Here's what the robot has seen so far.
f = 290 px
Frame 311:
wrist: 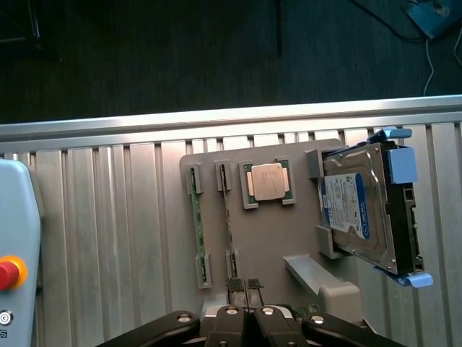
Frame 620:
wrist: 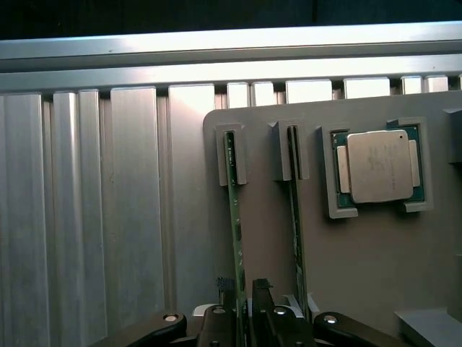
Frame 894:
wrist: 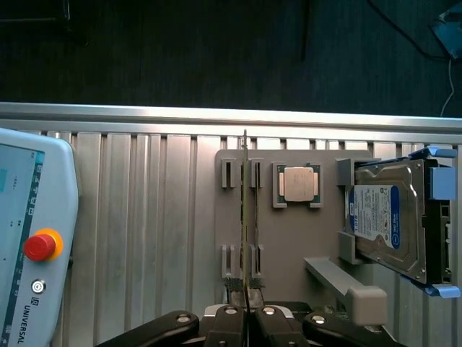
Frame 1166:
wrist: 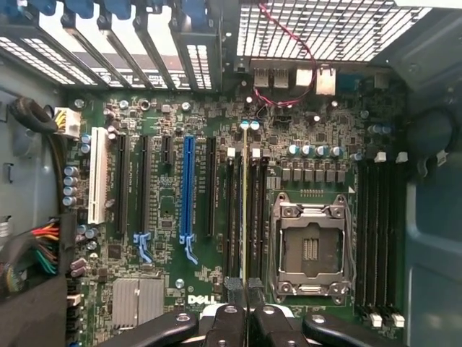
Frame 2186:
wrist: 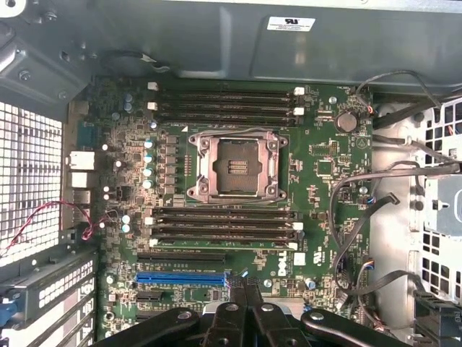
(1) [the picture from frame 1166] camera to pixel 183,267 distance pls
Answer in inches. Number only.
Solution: 10.5
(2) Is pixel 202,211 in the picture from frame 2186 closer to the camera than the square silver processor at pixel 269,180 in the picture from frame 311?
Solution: Yep.
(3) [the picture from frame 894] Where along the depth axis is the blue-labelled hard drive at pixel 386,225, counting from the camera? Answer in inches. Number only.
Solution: 10.8
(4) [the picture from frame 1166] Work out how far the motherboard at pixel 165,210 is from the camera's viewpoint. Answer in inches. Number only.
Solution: 10.5
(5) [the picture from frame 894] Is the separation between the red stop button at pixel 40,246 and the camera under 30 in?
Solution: Yep.
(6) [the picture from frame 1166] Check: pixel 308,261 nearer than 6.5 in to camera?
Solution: Nope.
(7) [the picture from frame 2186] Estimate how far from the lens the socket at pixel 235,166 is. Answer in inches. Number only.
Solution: 11.8
